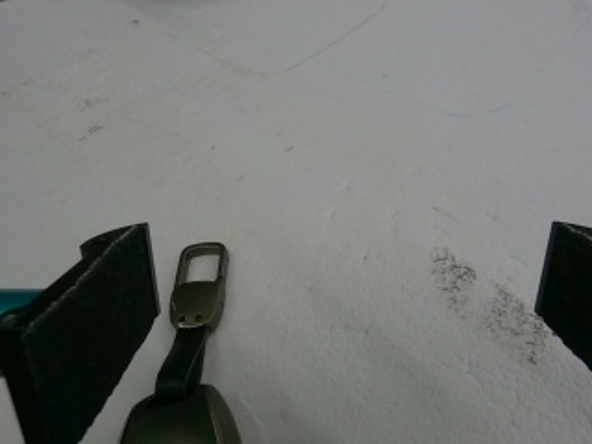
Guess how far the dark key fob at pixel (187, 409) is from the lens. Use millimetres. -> 125 millimetres
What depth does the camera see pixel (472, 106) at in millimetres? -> 229 millimetres
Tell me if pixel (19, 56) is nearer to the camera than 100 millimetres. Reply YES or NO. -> NO
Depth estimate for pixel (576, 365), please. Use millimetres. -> 138 millimetres
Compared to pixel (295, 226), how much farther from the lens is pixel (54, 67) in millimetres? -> 118 millimetres
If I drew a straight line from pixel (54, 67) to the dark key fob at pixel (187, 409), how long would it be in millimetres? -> 294 millimetres
